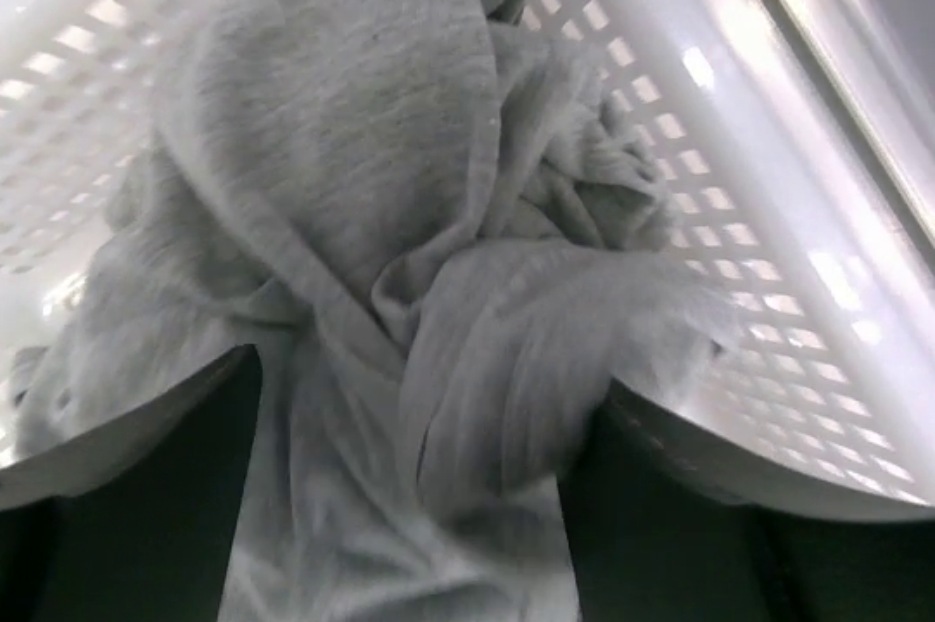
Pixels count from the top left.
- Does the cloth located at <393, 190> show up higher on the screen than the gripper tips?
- Yes.
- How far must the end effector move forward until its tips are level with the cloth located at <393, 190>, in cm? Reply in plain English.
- Estimated 2.3 cm.
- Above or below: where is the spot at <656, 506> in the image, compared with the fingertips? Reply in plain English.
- The spot at <656, 506> appears below the fingertips in the image.
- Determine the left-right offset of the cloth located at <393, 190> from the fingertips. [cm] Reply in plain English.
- 0.1 cm to the left, approximately.
